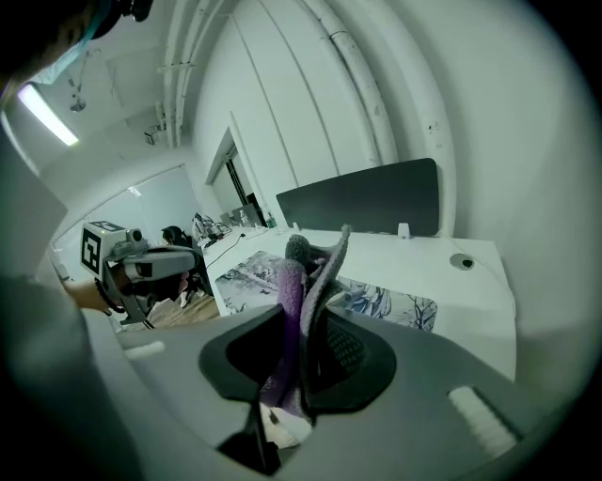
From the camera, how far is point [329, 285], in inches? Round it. It's 3 in away.
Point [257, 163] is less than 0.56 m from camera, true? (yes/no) No
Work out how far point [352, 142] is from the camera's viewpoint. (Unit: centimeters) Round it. Depth: 52 cm.
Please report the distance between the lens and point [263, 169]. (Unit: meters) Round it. Its depth is about 1.02 m.
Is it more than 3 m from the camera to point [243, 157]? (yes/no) No
